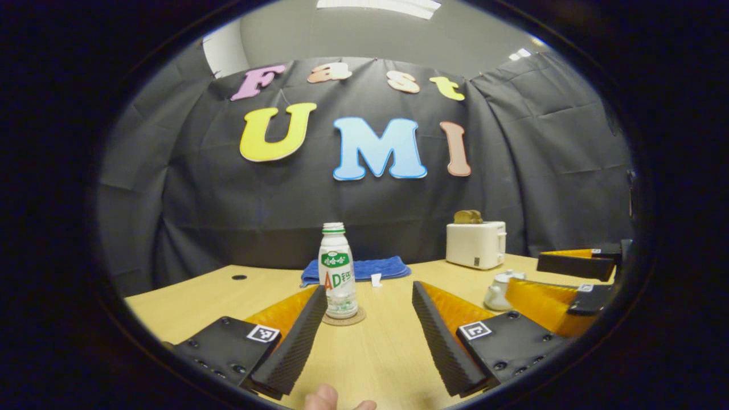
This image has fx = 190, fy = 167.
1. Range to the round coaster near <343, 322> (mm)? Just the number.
289
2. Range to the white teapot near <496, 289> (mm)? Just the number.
226
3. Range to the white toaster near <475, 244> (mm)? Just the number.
499
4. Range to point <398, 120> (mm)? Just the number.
715
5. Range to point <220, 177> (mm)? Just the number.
592
